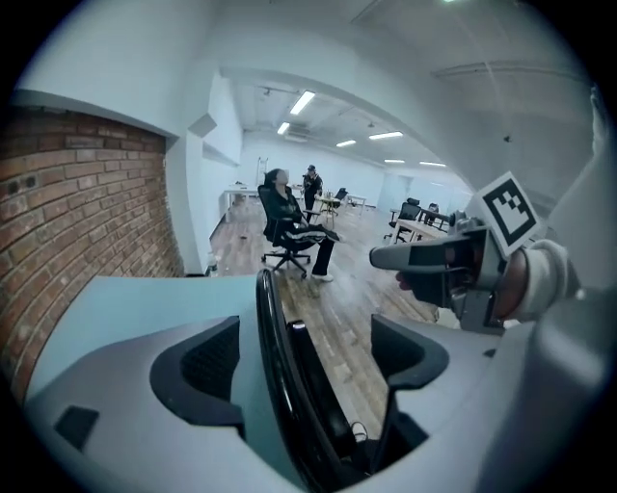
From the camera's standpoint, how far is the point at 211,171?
218.8 cm

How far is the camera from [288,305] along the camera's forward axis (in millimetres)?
1360

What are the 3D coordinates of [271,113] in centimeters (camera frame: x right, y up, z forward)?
(-115.9, 433.0, 367.0)

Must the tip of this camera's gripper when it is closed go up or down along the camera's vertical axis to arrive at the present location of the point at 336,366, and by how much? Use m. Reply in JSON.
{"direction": "down", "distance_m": 0.837}

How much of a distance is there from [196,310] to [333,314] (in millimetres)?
1242

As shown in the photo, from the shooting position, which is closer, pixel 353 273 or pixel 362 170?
pixel 353 273

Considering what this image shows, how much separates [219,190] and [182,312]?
3318 mm

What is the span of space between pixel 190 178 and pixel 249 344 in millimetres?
1437

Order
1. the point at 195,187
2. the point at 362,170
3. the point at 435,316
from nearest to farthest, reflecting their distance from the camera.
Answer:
the point at 195,187, the point at 435,316, the point at 362,170

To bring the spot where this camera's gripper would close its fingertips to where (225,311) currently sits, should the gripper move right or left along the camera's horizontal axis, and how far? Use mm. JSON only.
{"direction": "left", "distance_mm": 249}

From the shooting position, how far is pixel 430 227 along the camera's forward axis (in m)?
2.175

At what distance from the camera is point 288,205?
1586 millimetres

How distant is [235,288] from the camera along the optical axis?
18.24 inches

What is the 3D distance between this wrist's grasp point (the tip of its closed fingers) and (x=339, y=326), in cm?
132.6

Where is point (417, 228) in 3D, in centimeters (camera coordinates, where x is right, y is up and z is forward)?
(166.8, 26.4, 187.7)

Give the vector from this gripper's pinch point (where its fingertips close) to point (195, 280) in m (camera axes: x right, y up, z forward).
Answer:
(-0.418, -0.073, 0.339)

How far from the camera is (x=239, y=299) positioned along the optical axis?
424 millimetres

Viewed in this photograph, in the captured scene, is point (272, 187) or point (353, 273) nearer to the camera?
point (272, 187)

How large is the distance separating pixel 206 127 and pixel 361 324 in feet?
7.841

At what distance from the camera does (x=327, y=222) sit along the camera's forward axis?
13.449 feet

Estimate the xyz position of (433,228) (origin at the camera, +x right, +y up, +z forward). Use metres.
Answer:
(2.271, 0.316, 2.131)

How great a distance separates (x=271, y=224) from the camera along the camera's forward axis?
161.0cm

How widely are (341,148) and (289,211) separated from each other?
18.753 feet

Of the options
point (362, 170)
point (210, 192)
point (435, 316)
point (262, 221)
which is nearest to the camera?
point (435, 316)

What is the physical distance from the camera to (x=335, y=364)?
2.931 feet

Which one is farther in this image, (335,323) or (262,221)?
(262,221)

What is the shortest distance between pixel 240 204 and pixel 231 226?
7.859 ft
